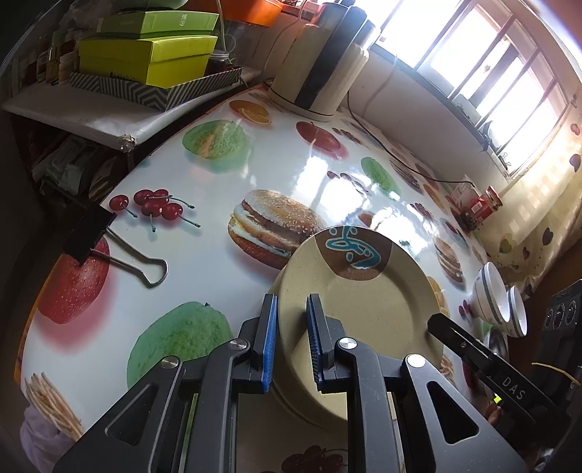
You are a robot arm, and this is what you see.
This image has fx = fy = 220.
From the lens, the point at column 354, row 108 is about 54.0 centimetres away.
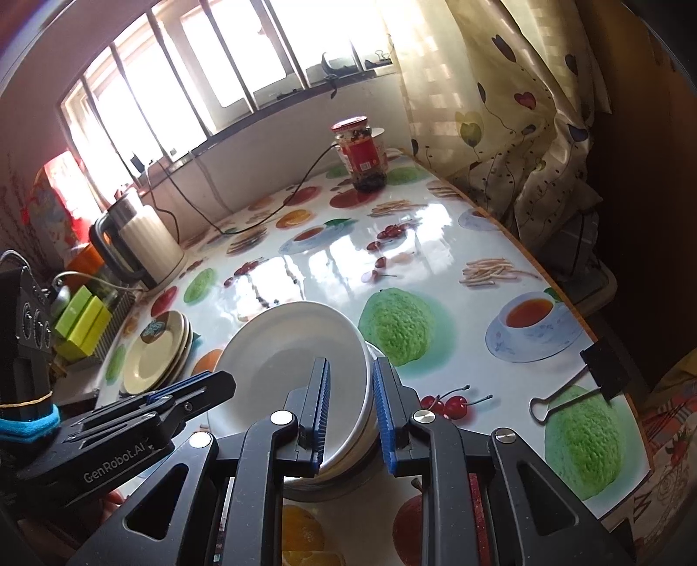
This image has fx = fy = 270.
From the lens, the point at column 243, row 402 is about 16.1 centimetres away.
